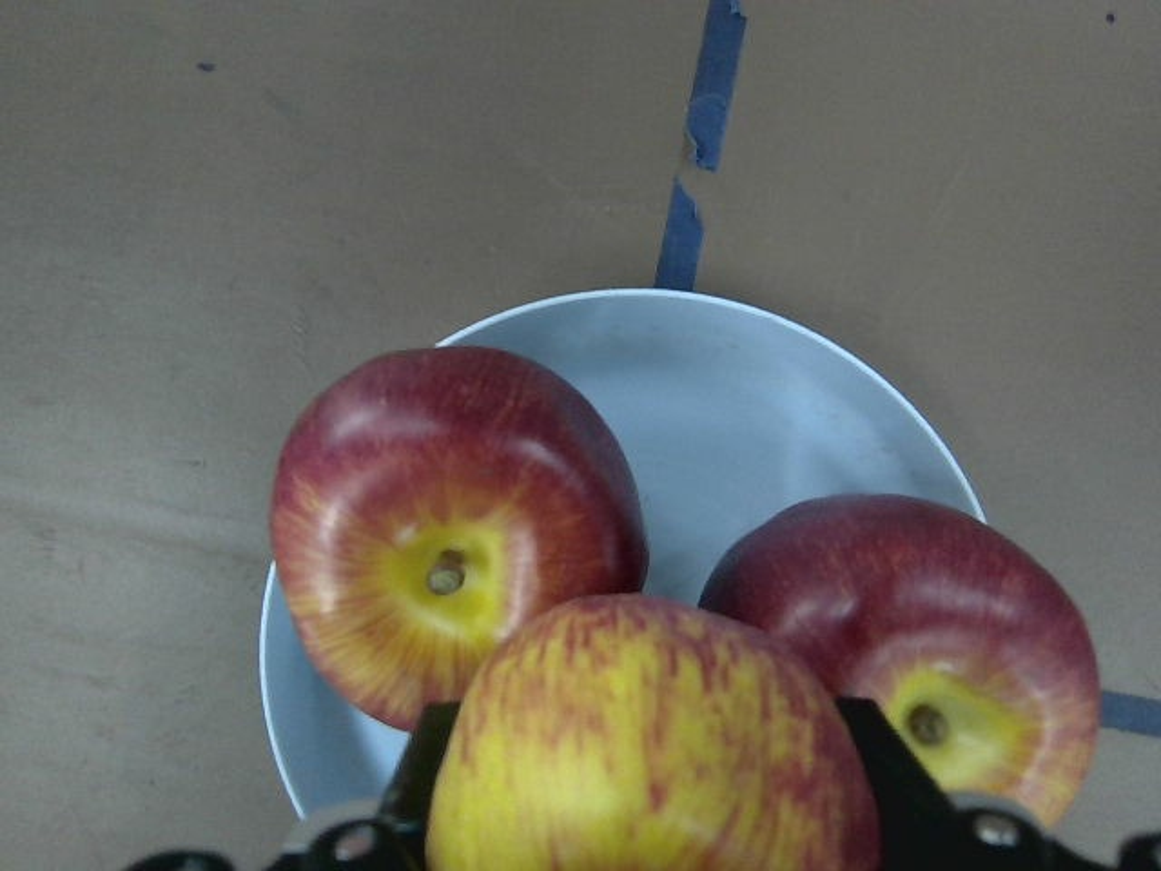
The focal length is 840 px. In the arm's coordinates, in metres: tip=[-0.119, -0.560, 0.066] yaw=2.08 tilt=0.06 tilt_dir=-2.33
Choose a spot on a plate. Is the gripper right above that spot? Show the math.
Plate: at (744, 416)
Where the gripper would land: (635, 647)
Offset right in the picture ~ 0.028 m
Offset up in the picture ~ 0.061 m
Picture right, in the arm's axes = (cos(yaw), sin(yaw)) = (cos(2.08), sin(2.08)) = (-0.487, 0.873)
Picture up, in the arm's axes = (-sin(yaw), cos(yaw)) = (-0.873, -0.487)
Move = offset right * picture right + offset up * picture up = 0.028 * (-0.487, 0.873) + 0.061 * (-0.873, -0.487) = (-0.067, -0.005) m
New position = tip + move = (-0.119, -0.560) + (-0.067, -0.005) = (-0.186, -0.565) m
Distance to move = sqrt((-0.067)**2 + (-0.005)**2) = 0.067 m
Lined up (within 0.02 m)? 0.067 >= 0.02, so no
